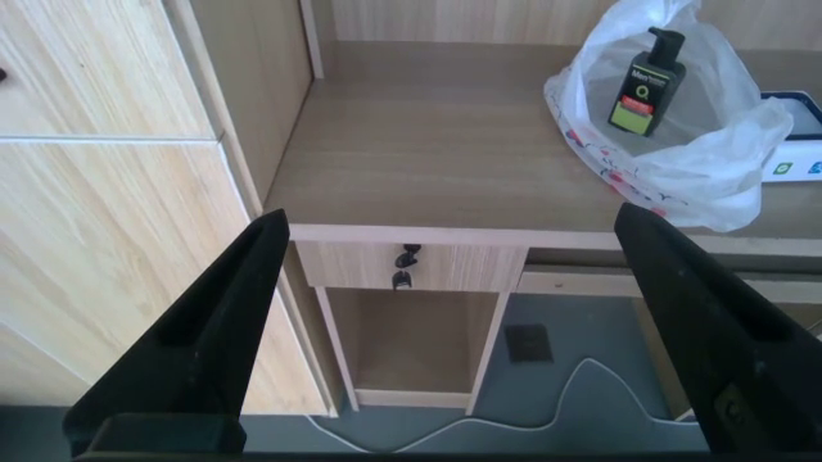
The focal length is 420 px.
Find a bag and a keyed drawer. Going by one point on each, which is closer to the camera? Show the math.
Bag: pixel (686, 172), depth ≈ 42.4 cm
Keyed drawer: pixel (466, 268), depth ≈ 54.8 cm
Compare the depths: 42.4 < 54.8
Closer: bag
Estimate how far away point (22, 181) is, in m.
0.43
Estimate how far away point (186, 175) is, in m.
0.42
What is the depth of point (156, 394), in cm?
7.0
